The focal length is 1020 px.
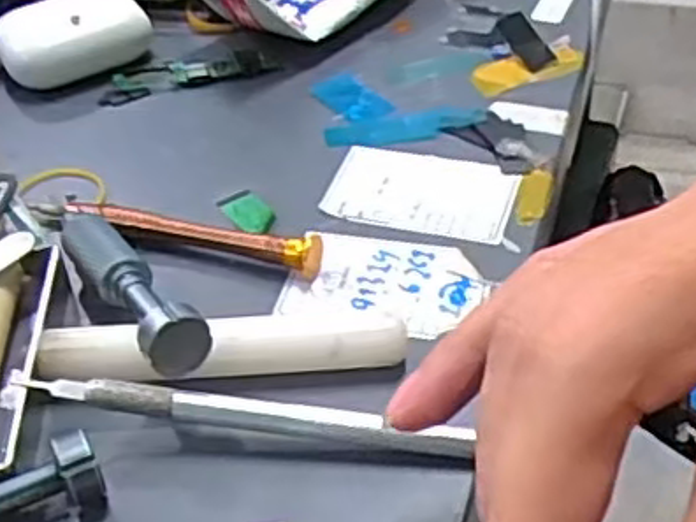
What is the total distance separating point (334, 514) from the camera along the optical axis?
244 mm

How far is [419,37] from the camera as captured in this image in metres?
0.413

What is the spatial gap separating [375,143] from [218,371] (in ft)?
0.396

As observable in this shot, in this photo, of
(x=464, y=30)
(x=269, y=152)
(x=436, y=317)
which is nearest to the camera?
(x=436, y=317)

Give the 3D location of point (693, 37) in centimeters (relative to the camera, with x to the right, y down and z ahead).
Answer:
(60.3, -38.9, 182.1)

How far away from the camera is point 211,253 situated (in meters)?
0.316

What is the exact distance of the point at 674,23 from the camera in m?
1.861

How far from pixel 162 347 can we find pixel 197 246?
0.068 metres

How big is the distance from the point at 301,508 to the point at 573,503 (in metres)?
0.102

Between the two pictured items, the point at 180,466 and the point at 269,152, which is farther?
the point at 269,152

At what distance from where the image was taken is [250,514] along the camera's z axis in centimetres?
24.5

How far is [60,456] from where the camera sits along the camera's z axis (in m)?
0.240

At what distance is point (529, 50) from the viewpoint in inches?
15.52

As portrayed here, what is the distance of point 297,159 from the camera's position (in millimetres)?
361

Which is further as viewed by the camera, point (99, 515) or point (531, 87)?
point (531, 87)

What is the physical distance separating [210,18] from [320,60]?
0.194 ft

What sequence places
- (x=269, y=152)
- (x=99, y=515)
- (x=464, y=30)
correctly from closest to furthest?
1. (x=99, y=515)
2. (x=269, y=152)
3. (x=464, y=30)

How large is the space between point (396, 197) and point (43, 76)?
6.09 inches

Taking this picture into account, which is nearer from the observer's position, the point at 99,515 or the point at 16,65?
the point at 99,515

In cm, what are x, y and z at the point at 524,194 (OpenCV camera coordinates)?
(5.7, -2.1, 33.2)

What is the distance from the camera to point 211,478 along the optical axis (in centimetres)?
25.3

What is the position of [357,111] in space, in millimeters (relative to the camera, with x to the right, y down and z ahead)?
(3, -54, 373)

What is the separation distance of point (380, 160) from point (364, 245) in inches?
1.73
